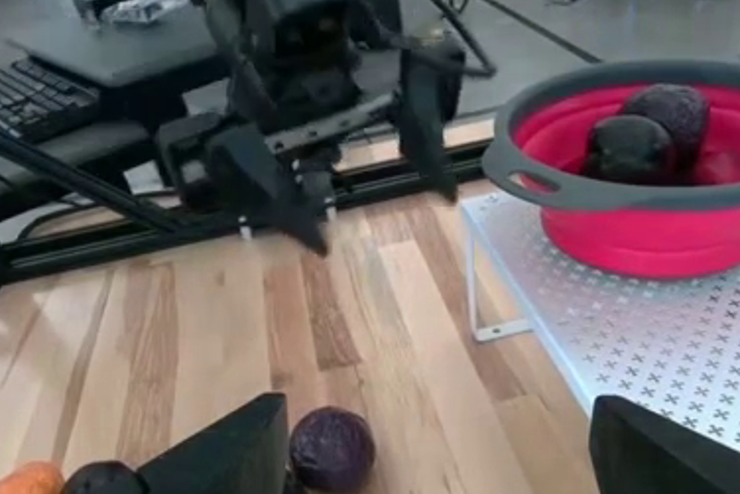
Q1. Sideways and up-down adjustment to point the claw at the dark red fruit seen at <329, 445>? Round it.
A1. left by 5 centimeters; down by 19 centimeters

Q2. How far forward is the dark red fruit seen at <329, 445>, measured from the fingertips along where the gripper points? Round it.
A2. approx. 28 centimeters

